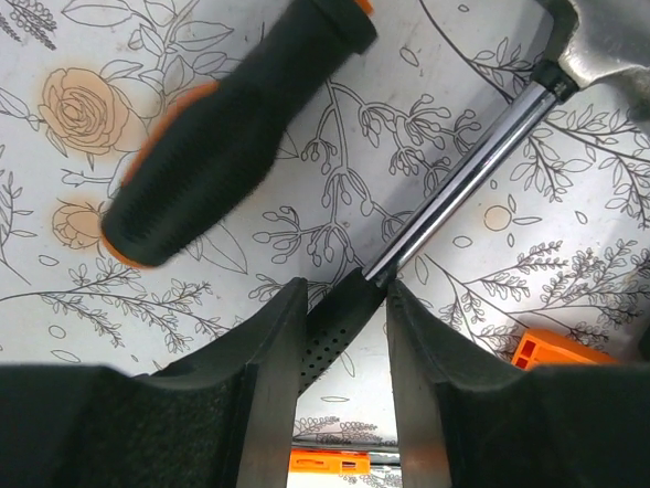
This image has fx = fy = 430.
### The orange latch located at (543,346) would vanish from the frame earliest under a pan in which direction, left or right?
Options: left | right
left

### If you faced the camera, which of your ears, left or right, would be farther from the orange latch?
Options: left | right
right

